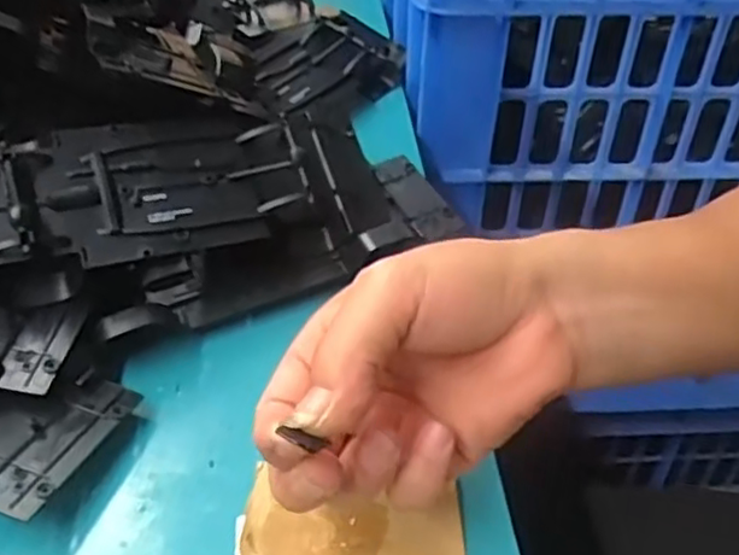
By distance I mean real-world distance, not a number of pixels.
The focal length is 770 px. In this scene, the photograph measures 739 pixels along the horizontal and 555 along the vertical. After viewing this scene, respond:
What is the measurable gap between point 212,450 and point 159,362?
0.056 meters

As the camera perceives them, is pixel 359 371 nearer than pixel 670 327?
Yes

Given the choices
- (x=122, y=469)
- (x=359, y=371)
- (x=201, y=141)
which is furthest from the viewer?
(x=201, y=141)

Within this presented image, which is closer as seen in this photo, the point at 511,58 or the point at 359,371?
the point at 359,371

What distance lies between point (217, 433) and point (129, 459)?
3.7 centimetres

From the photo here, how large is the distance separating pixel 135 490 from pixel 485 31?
32.7 cm

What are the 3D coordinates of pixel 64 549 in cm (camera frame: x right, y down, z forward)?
(-11.6, 10.3, 29.3)

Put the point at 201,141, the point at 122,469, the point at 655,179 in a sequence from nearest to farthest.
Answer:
the point at 122,469 → the point at 201,141 → the point at 655,179

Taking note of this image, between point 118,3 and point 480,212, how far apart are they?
28.9 centimetres

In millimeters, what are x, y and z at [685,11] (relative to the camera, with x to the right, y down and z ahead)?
(193, -162, 465)

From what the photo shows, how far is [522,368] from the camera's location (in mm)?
259

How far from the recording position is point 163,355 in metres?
0.360

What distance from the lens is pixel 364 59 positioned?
525 millimetres

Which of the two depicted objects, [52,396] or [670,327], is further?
[52,396]

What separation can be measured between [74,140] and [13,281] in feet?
0.227

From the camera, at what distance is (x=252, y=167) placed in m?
0.376

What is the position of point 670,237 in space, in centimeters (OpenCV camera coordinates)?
(11.7, -1.6, 29.6)

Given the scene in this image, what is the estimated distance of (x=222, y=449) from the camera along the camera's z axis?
1.065ft

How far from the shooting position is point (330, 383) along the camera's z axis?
0.230 metres

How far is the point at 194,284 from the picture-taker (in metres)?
0.381

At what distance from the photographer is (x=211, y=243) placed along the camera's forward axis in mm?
359

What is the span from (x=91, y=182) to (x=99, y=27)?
78mm

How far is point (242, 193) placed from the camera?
37.2 cm
